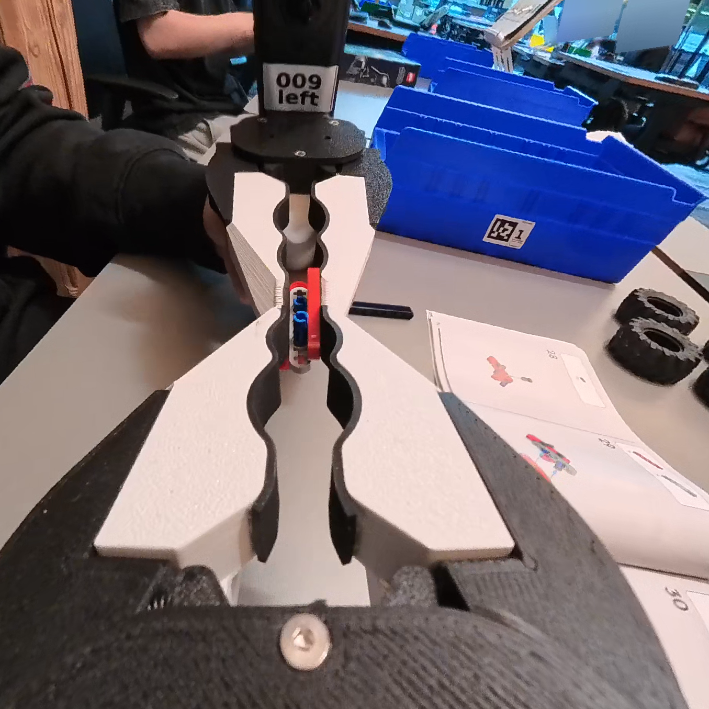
Looking through the camera, the surface at (29, 21) is about 567 mm away.
Looking through the camera, the surface at (555, 503) is about 75 mm away.
Looking through the camera, the surface at (540, 44) is about 3990 mm away.
Looking through the camera, the surface at (181, 521) is about 64 mm away.
Looking through the camera, the surface at (401, 552) is about 68 mm away.
Looking through the camera, the surface at (452, 430) is about 88 mm away.
Seen from the camera, the surface at (461, 563) lies at a depth of 65 mm.
